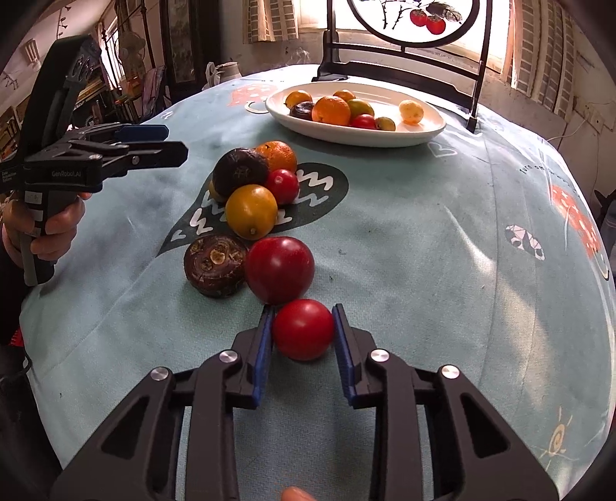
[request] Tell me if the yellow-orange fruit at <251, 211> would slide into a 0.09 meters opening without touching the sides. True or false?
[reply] True.
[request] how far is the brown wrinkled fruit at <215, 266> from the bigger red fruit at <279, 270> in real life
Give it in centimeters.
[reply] About 4.6 centimeters apart.
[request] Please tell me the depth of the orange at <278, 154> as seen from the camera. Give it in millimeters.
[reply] Looks like 189 millimeters.
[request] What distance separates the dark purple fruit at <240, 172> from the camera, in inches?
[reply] Roughly 6.0 inches.
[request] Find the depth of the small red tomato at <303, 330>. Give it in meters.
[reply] It's roughly 0.101 meters from the lens.
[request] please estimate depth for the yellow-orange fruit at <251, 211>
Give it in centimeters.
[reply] It's about 14.8 centimeters away.
